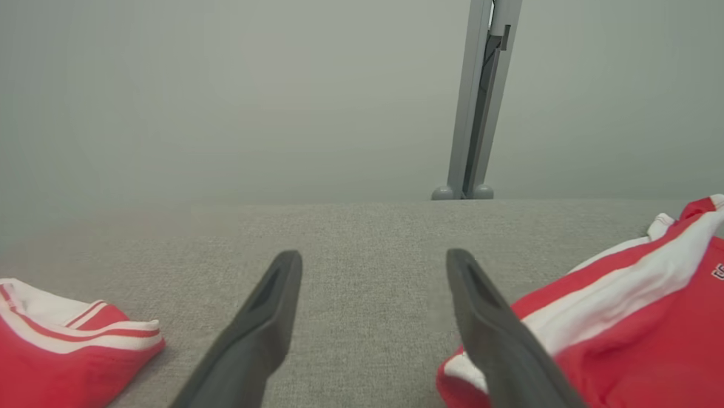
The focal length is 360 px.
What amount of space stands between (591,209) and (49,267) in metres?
0.491

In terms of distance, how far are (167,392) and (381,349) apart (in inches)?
4.53

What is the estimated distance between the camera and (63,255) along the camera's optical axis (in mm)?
312

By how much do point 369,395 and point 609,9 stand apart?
63.2 cm

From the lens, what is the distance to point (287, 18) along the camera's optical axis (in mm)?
544

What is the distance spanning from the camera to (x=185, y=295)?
0.250 m

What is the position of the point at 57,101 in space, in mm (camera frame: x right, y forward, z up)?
(-493, 608, 165)

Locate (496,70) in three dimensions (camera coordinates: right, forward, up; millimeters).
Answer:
(215, 582, 212)

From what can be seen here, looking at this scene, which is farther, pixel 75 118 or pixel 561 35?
pixel 75 118

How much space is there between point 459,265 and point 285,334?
0.047m

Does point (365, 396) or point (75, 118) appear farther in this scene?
point (75, 118)

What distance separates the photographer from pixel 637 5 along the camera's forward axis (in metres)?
0.519

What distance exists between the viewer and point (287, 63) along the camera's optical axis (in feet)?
1.882

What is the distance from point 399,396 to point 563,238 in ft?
0.691

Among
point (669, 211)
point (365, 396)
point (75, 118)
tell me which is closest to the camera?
point (365, 396)

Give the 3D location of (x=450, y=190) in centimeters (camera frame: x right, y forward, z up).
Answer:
(16.9, 68.2, 2.5)

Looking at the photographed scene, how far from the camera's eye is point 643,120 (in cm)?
60.0

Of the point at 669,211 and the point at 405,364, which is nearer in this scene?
the point at 405,364

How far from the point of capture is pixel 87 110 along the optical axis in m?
0.616

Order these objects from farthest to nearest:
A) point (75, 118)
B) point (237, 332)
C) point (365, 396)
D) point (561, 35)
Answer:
point (75, 118)
point (561, 35)
point (365, 396)
point (237, 332)

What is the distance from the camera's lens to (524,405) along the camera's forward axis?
58 millimetres

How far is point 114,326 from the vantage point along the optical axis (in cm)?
18.6

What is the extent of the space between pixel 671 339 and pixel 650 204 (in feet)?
0.815
